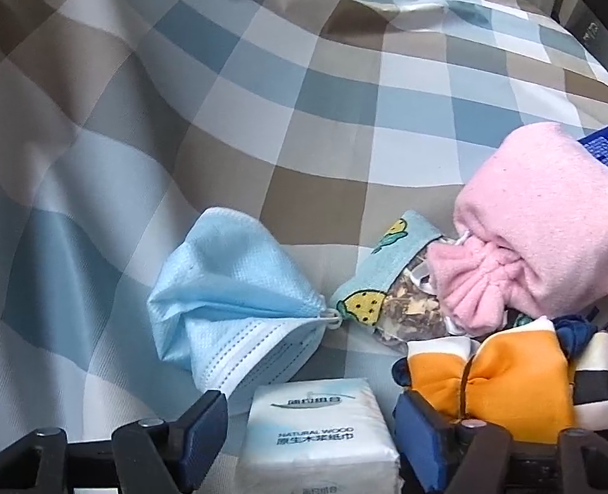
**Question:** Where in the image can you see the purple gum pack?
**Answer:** I can't see the purple gum pack here.

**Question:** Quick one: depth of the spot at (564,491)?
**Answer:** Its depth is about 6 cm.

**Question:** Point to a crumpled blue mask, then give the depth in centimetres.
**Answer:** (235,297), 15 cm

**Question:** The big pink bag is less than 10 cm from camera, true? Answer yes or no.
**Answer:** No

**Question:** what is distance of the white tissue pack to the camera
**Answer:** Maybe 12 cm.

